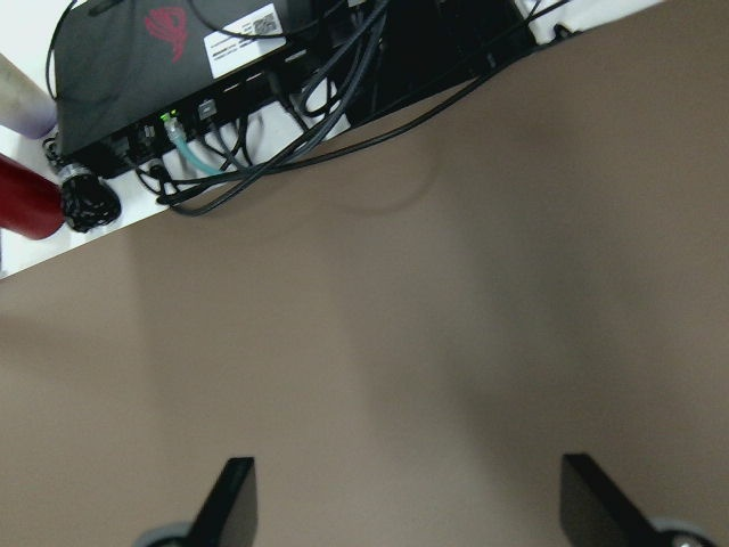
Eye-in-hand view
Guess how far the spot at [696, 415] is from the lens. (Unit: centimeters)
31.1 cm from the camera.
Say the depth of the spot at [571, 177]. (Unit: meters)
Somewhere near 0.394 m.
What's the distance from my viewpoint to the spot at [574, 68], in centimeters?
Depth: 43.5 cm.
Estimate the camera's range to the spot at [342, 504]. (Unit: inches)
Approximately 13.1 in.
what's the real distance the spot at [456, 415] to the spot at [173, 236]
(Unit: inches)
10.9 in or so.
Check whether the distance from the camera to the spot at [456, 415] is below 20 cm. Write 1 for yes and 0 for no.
0
